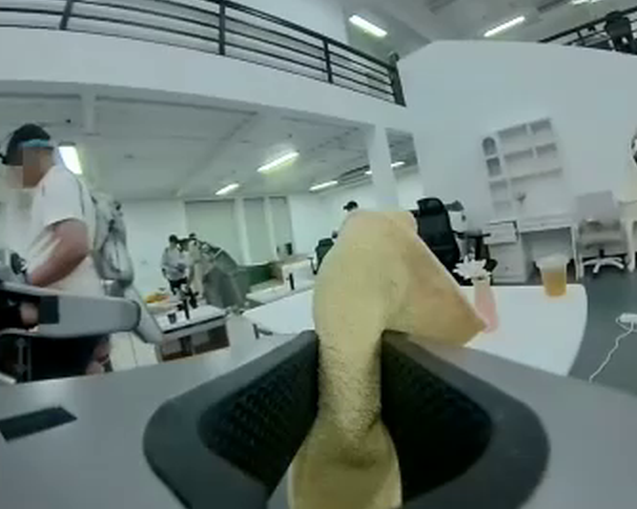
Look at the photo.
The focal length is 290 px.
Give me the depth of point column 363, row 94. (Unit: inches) 129.5 in.
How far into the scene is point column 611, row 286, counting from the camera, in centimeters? 192.2 cm.
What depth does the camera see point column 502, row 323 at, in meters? 0.666 m.
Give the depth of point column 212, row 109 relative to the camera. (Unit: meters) 2.670 m.
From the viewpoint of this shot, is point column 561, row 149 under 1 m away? No.
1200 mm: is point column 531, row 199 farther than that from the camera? Yes.
